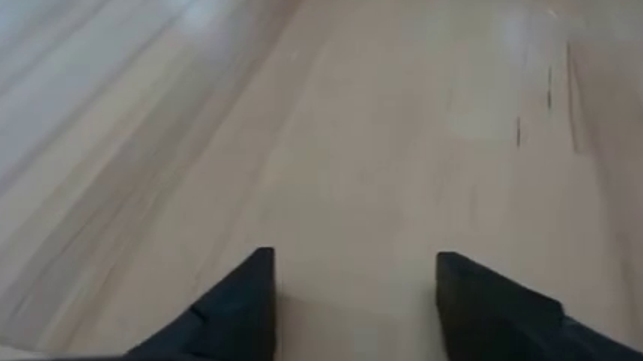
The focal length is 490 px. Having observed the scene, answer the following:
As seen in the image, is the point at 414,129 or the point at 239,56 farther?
the point at 239,56

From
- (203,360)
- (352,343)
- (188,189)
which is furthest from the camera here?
(188,189)

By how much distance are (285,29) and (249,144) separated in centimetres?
5.6

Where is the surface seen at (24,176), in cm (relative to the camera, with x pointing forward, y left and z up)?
(13.7, 8.3, 0.1)

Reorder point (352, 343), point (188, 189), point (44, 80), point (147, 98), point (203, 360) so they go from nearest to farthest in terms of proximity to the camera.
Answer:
1. point (203, 360)
2. point (352, 343)
3. point (188, 189)
4. point (147, 98)
5. point (44, 80)

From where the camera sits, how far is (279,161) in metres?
0.123

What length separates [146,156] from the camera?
0.415 ft

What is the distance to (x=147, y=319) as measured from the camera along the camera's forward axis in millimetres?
97

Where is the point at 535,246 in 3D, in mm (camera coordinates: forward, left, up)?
(103, -46, -14)

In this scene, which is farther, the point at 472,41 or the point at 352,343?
the point at 472,41

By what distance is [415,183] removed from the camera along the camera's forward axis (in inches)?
4.60

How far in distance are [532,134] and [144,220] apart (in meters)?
0.099

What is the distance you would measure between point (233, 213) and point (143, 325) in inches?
1.22

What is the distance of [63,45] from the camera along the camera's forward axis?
17.5 cm

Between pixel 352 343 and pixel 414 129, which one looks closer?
pixel 352 343

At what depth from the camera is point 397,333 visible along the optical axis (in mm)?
93

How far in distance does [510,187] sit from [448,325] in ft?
0.121

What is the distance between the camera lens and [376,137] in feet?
0.418

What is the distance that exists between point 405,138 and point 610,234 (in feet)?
0.172

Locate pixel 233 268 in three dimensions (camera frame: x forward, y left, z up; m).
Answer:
(0.103, 0.019, -0.019)

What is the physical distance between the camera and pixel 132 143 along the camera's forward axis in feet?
0.430

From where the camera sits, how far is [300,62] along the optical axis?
5.96 inches

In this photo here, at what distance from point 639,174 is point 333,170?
7.3 cm
